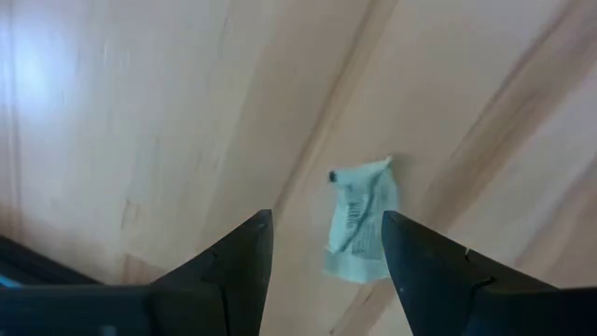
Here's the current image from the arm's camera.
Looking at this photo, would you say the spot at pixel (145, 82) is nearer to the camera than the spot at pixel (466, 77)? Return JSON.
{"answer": false}
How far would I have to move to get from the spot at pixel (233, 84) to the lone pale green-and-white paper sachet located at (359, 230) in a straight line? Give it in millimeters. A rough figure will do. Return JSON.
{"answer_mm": 83}
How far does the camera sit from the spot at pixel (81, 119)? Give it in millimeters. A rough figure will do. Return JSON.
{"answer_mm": 143}
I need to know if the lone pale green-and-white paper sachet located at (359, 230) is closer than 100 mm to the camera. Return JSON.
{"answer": false}
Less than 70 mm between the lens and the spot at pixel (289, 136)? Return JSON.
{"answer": false}
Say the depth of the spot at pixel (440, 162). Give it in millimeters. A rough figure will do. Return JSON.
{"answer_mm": 118}
